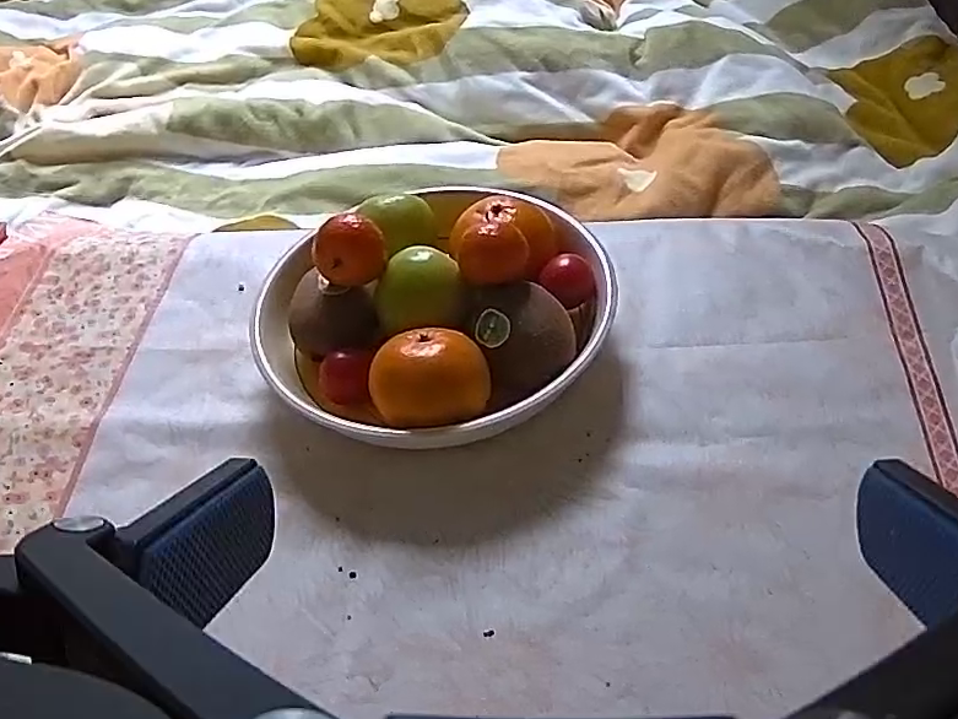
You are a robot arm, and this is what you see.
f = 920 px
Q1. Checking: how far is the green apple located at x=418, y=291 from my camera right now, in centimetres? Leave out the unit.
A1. 47.8

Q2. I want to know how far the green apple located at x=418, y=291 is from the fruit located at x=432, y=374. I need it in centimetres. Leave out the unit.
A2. 6.2

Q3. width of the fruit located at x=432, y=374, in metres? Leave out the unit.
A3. 0.060

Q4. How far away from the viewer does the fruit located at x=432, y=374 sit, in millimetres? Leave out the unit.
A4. 430

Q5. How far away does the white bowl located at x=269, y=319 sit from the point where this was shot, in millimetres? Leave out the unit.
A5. 498

